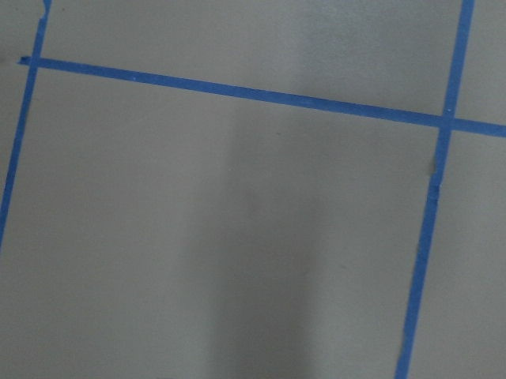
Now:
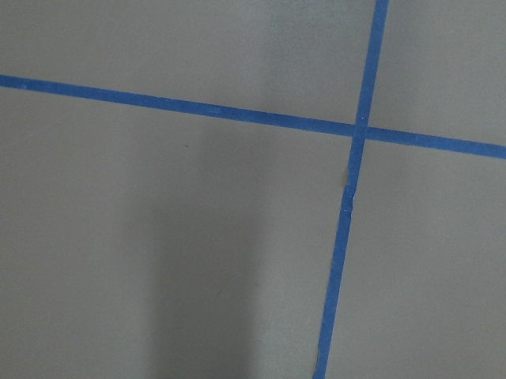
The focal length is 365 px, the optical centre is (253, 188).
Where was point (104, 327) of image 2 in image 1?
[291, 355]
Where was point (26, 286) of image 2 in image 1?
[207, 312]
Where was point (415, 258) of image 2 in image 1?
out of view
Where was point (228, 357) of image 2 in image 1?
out of view
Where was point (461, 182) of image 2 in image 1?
out of view
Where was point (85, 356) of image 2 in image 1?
out of view
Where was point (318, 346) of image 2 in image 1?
out of view
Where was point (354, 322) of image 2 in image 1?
out of view
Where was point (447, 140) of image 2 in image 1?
out of view
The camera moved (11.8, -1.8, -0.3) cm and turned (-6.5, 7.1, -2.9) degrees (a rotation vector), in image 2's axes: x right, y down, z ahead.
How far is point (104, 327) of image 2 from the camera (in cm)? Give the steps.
In image 1: (291, 355)
Lens distortion: small
Without the rotation = (291, 355) rotated by (6.5, -7.1, 2.9) degrees = (238, 307)
Disparity in x = 238 - 104 = 134 px
Pixels from centre = 238 - 253 = -15 px
Depth = (focal length * move right - pixels from centre * move ahead) / disparity = (365 * 11.8 - (-15) * (-0.3)) / 134 = (4307 - 4.5) / 134 = 4302.5 / 134 = 32.1 cm
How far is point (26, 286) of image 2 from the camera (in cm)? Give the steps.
In image 1: (207, 312)
Lens distortion: small
Without the rotation = (207, 312) rotated by (6.5, -7.1, 2.9) degrees = (157, 266)
Disparity in x = 157 - 26 = 131 px
Pixels from centre = 157 - 253 = -96 px
Depth = (focal length * move right - pixels from centre * move ahead) / disparity = (365 * 11.8 - (-96) * (-0.3)) / 131 = (4307 - 28.8) / 131 = 4278.2 / 131 = 32.7 cm
